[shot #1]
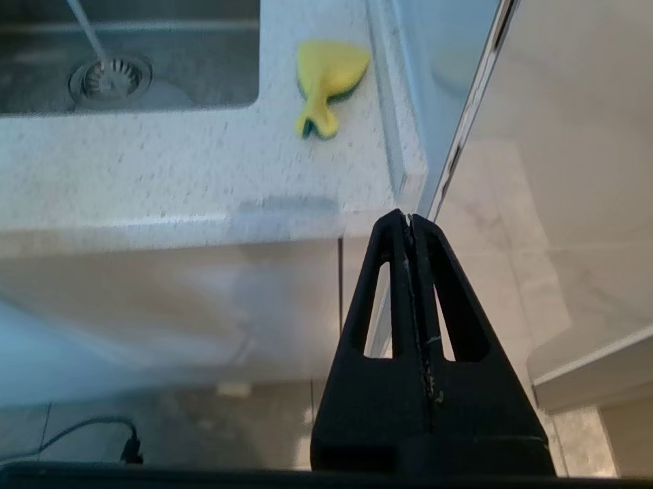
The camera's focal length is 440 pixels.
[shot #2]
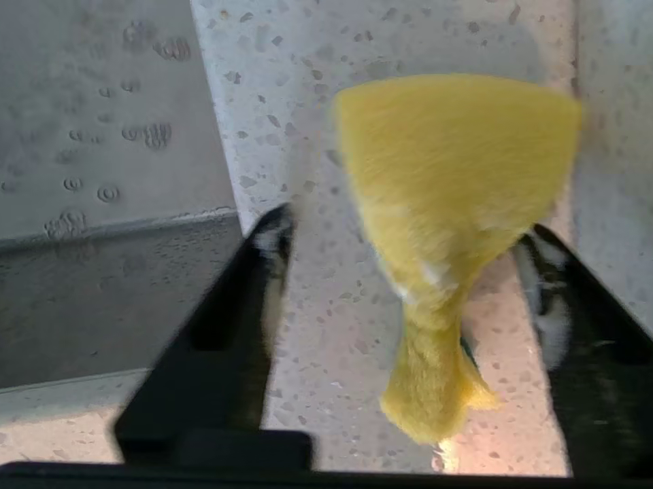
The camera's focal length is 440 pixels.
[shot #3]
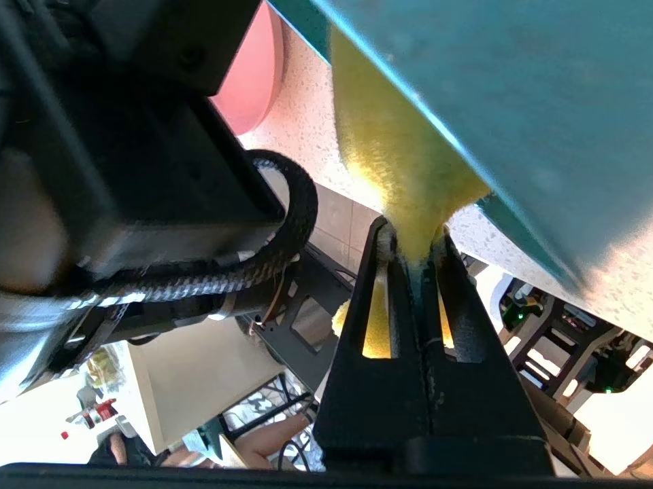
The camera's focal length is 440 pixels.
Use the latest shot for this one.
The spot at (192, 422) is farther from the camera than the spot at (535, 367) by 33.5 inches.
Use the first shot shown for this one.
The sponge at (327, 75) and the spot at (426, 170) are 4.9 inches apart.
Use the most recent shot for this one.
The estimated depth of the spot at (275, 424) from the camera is 90.3 inches.
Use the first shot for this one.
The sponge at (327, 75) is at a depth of 13.8 inches.
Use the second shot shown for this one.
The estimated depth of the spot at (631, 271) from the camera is 4.3 inches.
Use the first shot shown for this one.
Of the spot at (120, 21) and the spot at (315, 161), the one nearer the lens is the spot at (315, 161).
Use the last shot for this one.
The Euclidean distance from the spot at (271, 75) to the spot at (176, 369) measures 65.5 inches.
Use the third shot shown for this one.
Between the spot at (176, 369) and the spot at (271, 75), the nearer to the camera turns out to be the spot at (271, 75).
